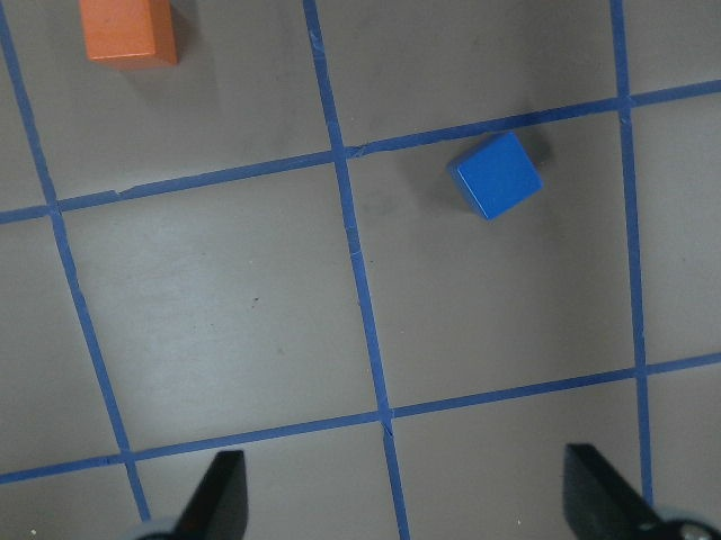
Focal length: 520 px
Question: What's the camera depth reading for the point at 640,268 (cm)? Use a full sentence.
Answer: The distance between the camera and the point at 640,268 comes out to 46 cm.

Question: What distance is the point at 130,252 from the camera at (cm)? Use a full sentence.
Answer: The camera is separated from the point at 130,252 by 45 cm.

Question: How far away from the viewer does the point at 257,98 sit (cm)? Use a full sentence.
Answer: Along the camera's viewing axis, the point at 257,98 is 43 cm out.

